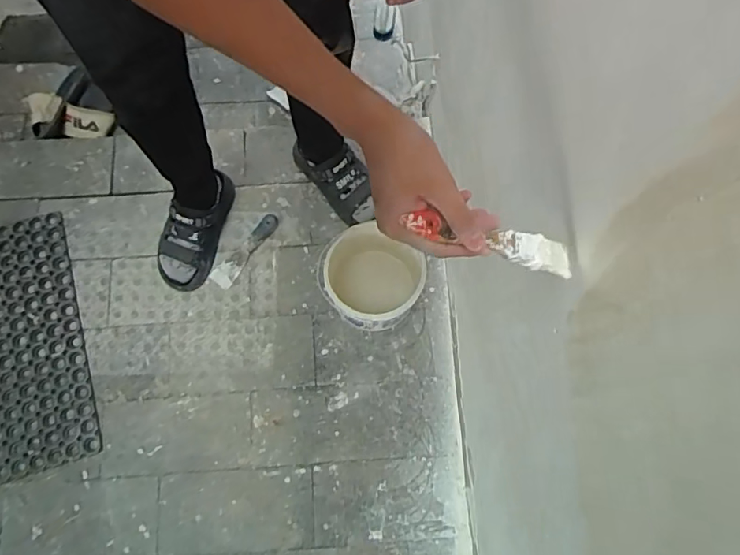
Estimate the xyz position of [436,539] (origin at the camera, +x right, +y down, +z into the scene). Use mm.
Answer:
(135, 528, 1022)

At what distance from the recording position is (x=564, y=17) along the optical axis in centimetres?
46.7

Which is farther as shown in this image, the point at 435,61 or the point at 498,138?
the point at 435,61

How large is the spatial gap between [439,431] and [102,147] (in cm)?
101.1

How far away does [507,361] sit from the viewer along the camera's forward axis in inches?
27.42

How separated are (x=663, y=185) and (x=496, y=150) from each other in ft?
1.247

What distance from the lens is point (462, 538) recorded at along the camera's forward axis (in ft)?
3.335

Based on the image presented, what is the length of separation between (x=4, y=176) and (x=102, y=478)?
28.39 inches

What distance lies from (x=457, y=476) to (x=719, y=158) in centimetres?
89.4

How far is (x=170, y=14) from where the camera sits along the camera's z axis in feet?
1.070

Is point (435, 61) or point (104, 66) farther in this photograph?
point (435, 61)

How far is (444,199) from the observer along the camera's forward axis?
389 mm

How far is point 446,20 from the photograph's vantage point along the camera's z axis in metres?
0.974

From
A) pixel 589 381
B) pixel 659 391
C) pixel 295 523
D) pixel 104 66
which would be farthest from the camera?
pixel 295 523

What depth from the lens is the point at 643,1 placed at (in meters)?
0.344

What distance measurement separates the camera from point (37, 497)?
1.023 meters

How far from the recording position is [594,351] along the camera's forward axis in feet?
1.481

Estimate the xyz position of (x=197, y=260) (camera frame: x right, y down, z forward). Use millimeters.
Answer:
(-373, -37, 1095)

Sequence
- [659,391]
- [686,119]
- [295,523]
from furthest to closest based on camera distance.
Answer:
[295,523], [659,391], [686,119]

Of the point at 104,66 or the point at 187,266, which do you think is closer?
the point at 104,66

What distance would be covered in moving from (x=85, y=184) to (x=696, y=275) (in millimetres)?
1235

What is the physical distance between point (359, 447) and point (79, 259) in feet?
2.425

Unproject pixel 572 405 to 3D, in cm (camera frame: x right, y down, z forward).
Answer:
(20.2, 12.8, 50.6)
